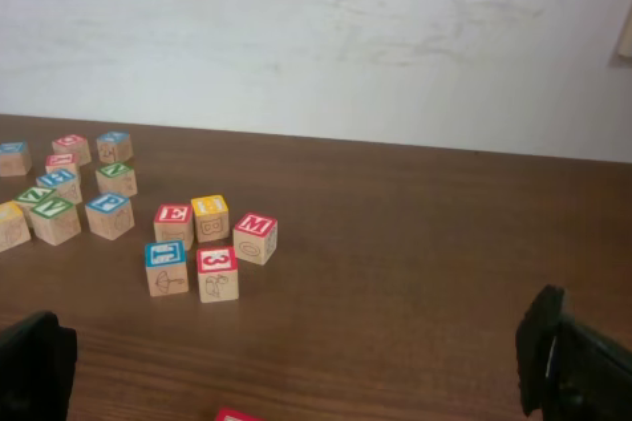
The real width of the blue-printed cube at <110, 207> is roughly 1.6 in.
